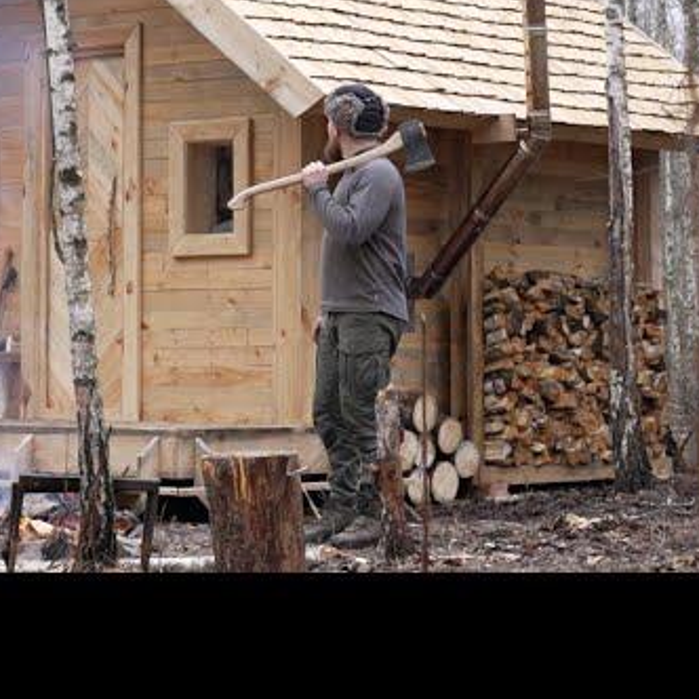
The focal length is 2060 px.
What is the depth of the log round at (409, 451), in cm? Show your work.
Opposite edges: (410, 430), (409, 471)
True span ≈ 24.9 cm
Apparent span = sqrt((410 - 409)^2 + (471 - 430)^2) = 41 px
Depth = focal length * true span / apparent span = 2060 * 24.9 / 41 = 1251.1 cm
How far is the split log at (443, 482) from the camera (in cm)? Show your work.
Opposite edges: (445, 460), (445, 504)
True span ≈ 27.3 cm
Apparent span = 504 - 460 = 44 px
Depth = focal length * true span / apparent span = 2060 * 27.3 / 44 = 1278.1 cm
